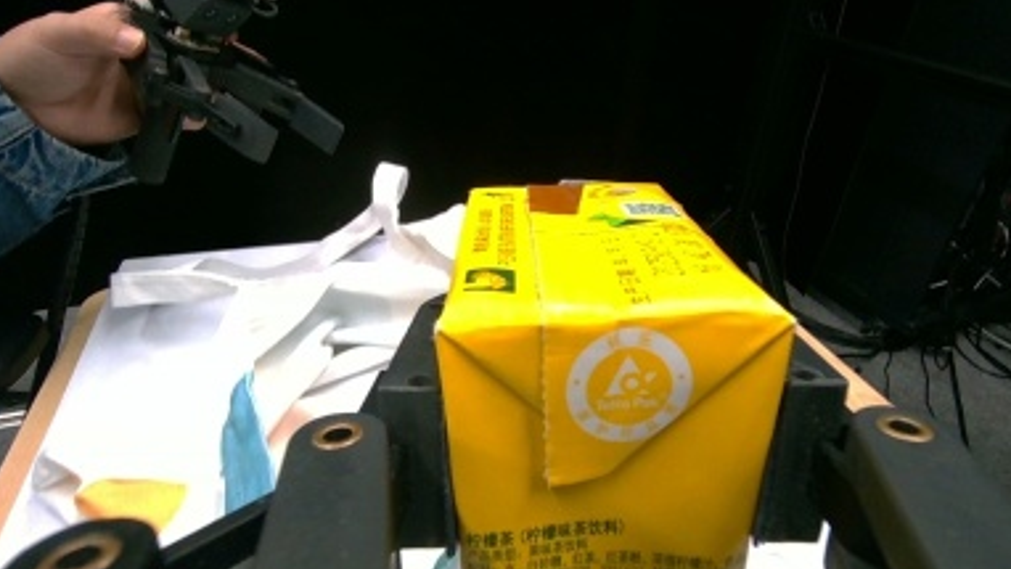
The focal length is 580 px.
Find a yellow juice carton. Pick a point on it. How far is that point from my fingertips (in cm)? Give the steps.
Where the fingertips would meet: at (584, 327), depth ≈ 11.2 cm
Yellow juice carton: at (615, 340), depth ≈ 6.6 cm
Forward = object depth - fingertip depth = 6.6 - 11.2 = -4.6 cm
Right of the fingertips ≈ 0.0 cm
Down from the fingertips ≈ -0.1 cm
Total distance = sqrt(forward^2 + right^2 + down^2) = sqrt((-4.6)^2 + 0.0^2 + (-0.1)^2) = 4.6 cm
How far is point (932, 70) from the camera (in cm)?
99.0
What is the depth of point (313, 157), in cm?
120.0
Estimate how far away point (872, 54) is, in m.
1.118
